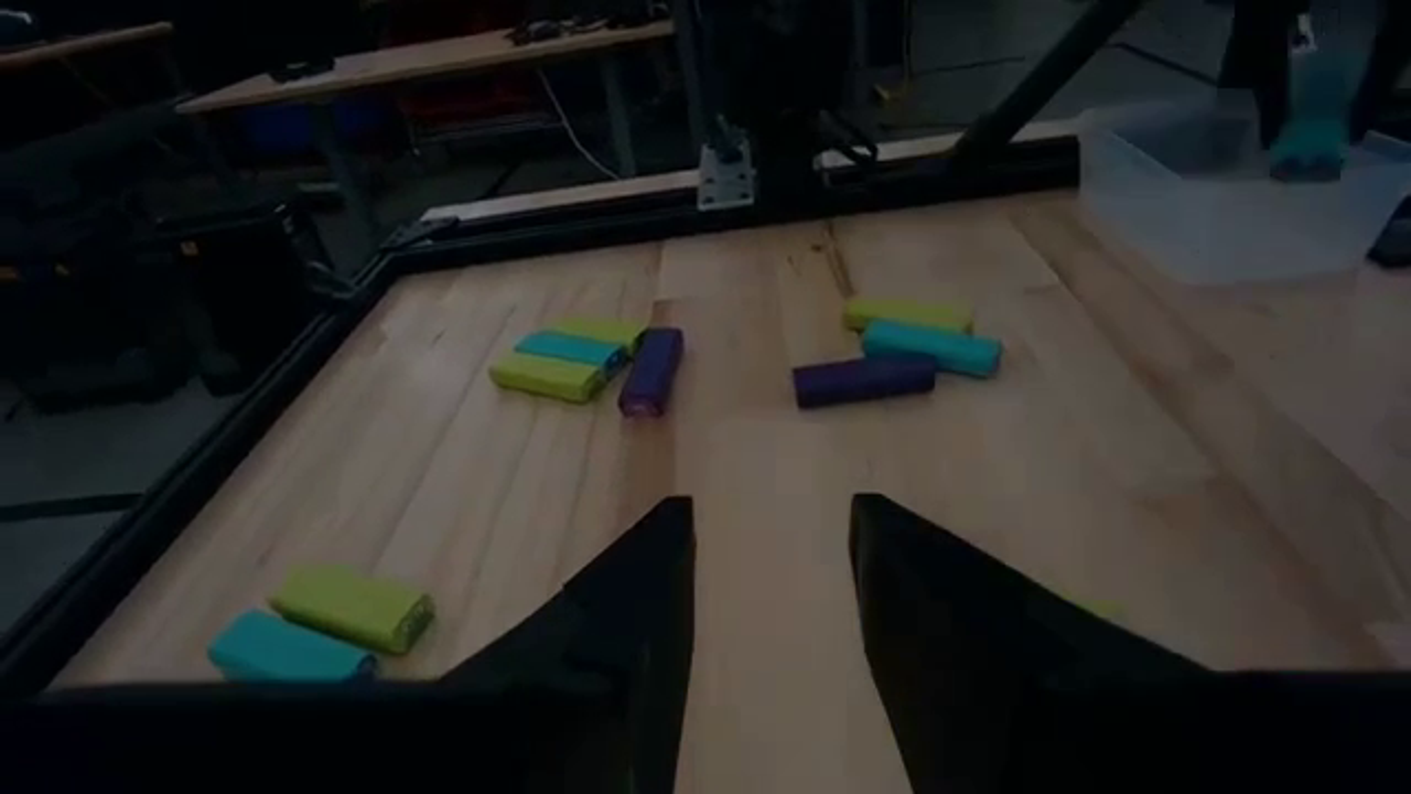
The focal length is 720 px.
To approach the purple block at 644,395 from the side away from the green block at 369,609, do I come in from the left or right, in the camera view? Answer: right
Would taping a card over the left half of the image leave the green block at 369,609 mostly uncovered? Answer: no
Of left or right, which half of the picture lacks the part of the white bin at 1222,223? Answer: left
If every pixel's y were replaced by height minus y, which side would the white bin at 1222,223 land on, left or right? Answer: right
